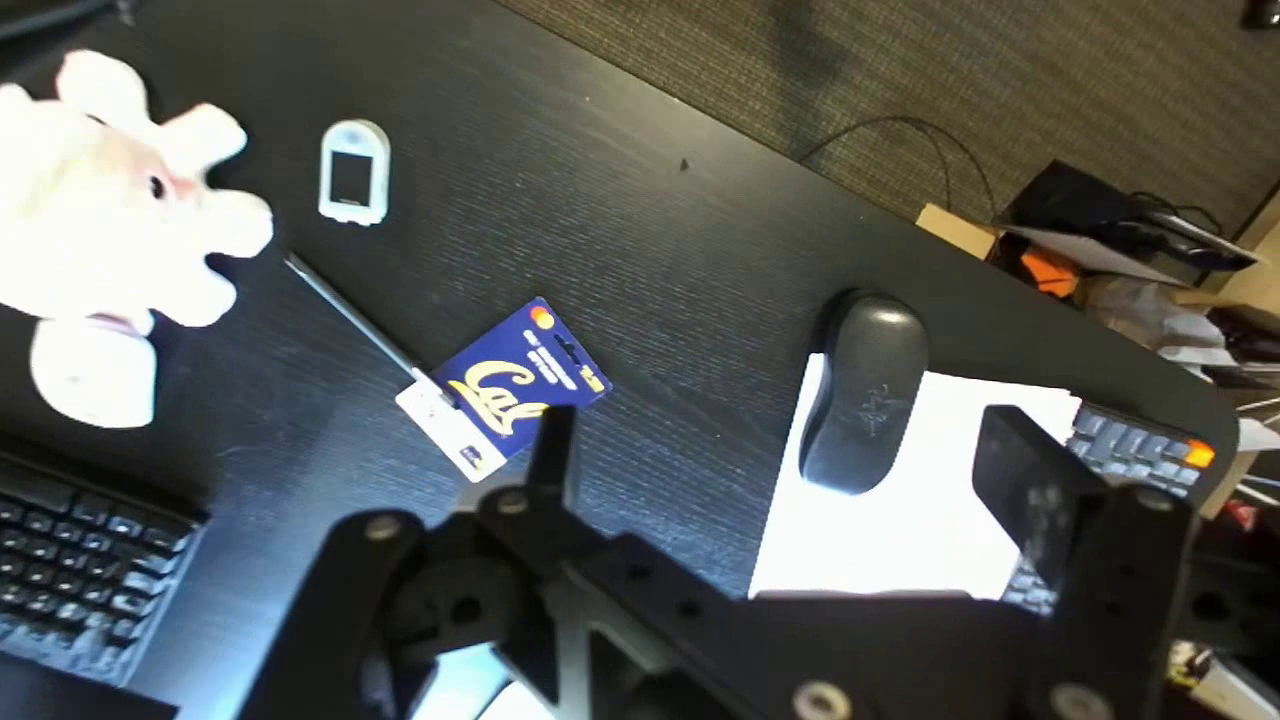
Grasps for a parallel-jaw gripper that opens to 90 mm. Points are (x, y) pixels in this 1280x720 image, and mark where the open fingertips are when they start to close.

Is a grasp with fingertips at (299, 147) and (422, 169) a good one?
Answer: Yes

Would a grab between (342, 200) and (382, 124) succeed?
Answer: No

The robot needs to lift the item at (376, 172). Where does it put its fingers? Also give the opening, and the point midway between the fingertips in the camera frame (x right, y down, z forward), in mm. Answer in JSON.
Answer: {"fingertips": [[314, 161], [406, 175]], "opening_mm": 57, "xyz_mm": [-183, -126, 475]}

